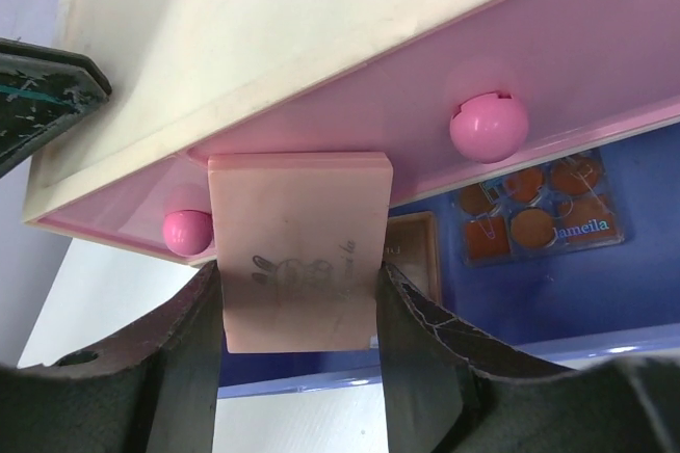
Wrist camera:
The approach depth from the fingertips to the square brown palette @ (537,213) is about 56 millimetres.
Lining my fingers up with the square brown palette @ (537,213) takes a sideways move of 111 millimetres right.
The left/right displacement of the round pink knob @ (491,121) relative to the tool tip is 50 millimetres right.
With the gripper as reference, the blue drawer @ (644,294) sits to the right.
